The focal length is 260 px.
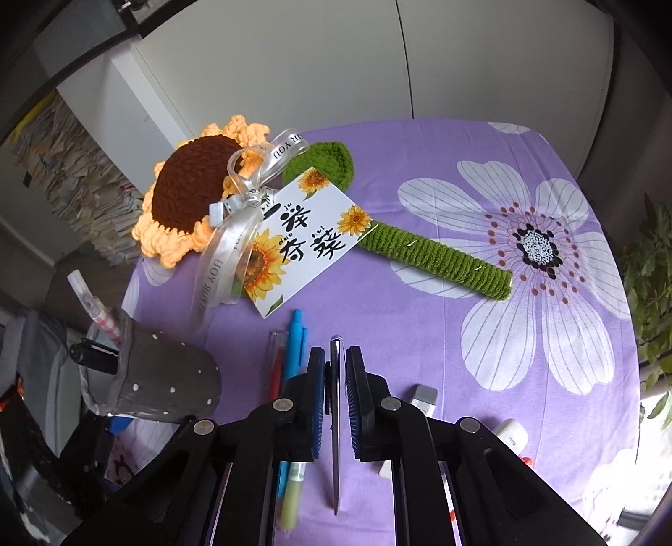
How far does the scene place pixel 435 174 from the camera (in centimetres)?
23.3

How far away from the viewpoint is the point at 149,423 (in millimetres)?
184

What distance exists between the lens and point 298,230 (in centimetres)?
20.0

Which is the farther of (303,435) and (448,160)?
(448,160)

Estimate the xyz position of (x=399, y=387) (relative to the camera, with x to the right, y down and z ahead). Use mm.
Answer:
(44, 67, 160)

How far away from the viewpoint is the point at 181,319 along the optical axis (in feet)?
0.753

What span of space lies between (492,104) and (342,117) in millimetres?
346

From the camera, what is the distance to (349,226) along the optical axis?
7.46 inches

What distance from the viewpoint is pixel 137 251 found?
1067 mm

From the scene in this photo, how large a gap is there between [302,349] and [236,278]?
73 mm

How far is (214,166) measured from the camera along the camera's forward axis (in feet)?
0.743

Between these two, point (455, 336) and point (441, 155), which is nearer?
point (455, 336)

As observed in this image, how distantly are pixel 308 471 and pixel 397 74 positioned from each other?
607mm

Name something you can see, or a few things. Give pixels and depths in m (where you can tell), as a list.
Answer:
- dark pen (335, 420)
- worktop (419, 319): 0.177 m

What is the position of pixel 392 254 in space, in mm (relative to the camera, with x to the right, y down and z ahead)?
(43, -24, 187)

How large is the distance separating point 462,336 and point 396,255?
76mm

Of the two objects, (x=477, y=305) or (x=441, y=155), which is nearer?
(x=477, y=305)

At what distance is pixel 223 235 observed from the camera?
6.96 inches
